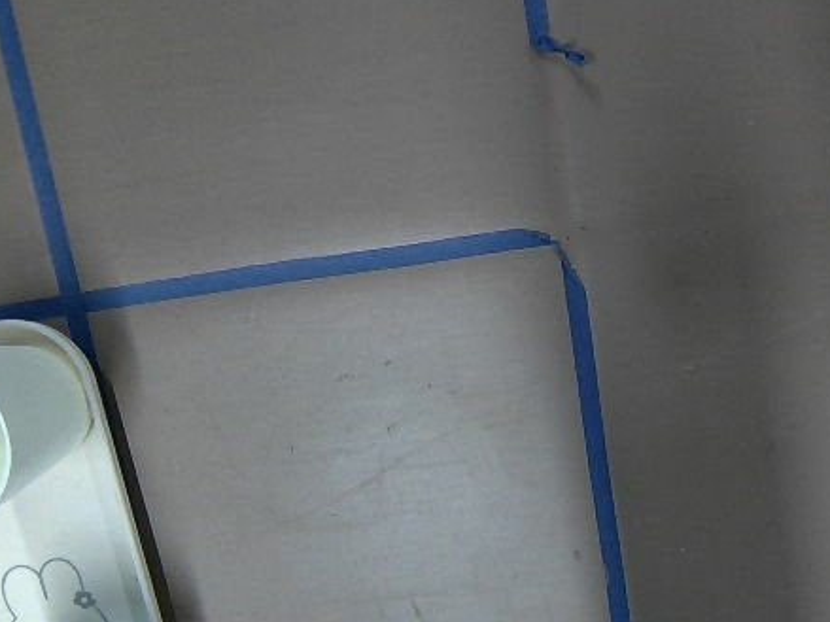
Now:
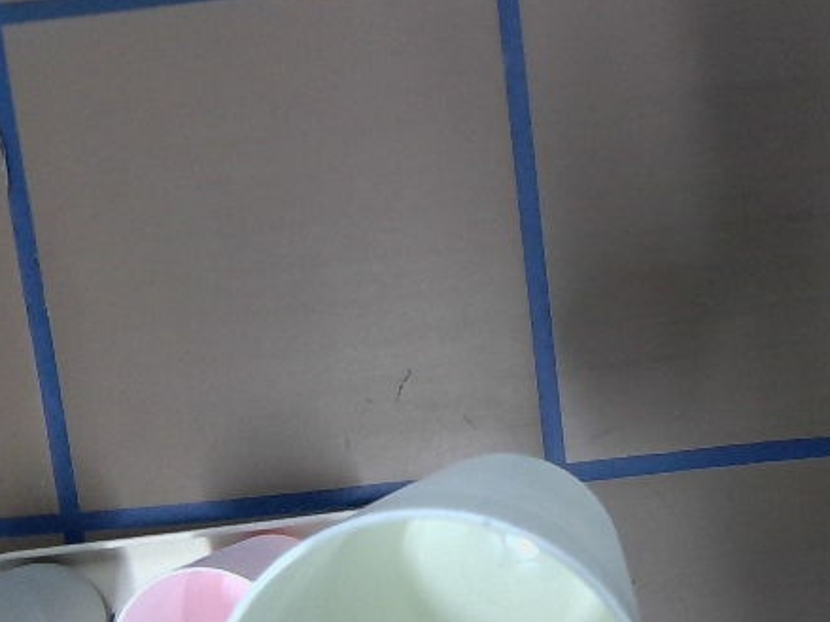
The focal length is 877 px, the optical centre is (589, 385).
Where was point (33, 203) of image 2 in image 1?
out of view
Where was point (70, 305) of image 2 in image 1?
out of view
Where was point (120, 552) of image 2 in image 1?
out of view
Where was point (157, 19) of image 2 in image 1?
out of view
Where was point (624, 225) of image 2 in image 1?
[107, 41]
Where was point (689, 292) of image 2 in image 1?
[182, 109]
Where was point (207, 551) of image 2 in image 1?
out of view
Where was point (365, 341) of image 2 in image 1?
out of view
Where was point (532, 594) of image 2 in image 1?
out of view
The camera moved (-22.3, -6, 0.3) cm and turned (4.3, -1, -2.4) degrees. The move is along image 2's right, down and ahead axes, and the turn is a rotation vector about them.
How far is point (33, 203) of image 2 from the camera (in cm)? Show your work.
In image 1: out of view, so can't triangulate
Depth by eye ≈ 40.8 cm
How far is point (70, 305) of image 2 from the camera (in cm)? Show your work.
In image 1: out of view, so can't triangulate
Depth by eye ≈ 41.4 cm
